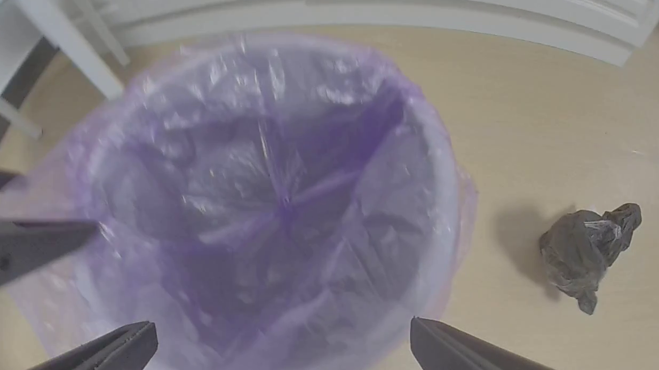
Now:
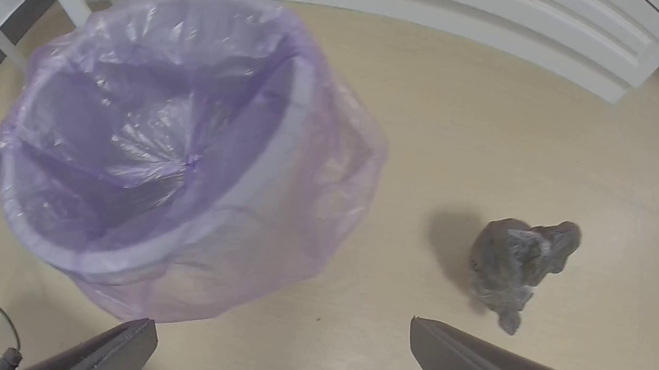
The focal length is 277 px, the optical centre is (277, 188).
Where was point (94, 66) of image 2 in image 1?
[156, 133]
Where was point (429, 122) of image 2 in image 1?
[469, 124]
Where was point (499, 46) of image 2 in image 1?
[510, 33]
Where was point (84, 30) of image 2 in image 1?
[131, 95]
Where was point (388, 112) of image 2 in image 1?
hidden
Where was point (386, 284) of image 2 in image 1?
[468, 294]
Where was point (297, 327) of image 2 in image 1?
[393, 355]
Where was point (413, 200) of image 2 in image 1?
[474, 205]
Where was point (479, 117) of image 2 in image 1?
[512, 109]
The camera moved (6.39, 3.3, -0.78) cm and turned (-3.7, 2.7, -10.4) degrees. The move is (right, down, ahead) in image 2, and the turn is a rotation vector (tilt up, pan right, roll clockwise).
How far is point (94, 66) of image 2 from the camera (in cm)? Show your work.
Match in image 1: (156, 133)
Lens distortion: too large to triangulate
Depth ≈ 20.7 cm
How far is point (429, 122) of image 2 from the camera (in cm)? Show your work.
Match in image 1: (469, 124)
Lens distortion: too large to triangulate
Depth ≈ 40.2 cm
